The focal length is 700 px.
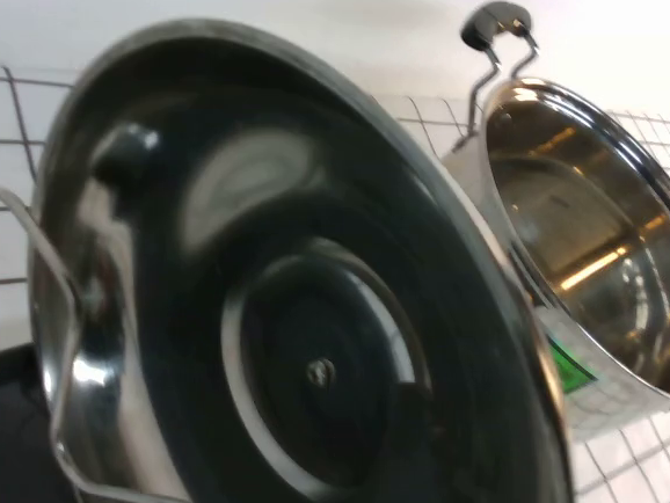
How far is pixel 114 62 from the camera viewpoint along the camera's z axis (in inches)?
7.49

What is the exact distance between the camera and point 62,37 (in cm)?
42.2

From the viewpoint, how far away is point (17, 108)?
1.417 feet

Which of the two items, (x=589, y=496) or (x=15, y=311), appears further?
(x=589, y=496)

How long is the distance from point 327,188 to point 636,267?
35.6 cm

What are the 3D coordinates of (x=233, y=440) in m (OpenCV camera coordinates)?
(-0.036, 0.068, 0.249)

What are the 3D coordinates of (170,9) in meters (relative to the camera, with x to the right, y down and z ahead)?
(-0.099, -0.146, 0.428)

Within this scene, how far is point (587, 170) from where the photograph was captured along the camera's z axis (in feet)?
1.651

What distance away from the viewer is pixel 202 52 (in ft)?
0.581

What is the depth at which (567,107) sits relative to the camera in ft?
1.569

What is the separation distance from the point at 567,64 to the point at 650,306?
34.4cm

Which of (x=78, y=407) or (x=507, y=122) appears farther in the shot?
(x=507, y=122)

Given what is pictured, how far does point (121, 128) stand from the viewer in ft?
0.700

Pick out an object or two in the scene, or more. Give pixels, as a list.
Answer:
- rack wire (51,256)

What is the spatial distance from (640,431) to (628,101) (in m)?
0.487

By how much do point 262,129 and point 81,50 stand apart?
294 millimetres

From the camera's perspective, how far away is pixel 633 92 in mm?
869

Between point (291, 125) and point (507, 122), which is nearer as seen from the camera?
point (291, 125)
